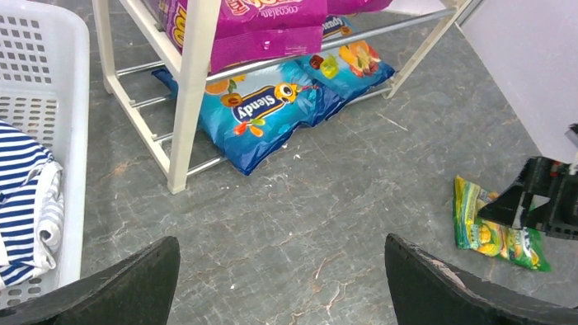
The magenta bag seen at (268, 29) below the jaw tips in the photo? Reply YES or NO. NO.
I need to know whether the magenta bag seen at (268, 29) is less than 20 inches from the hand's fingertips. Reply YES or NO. YES.
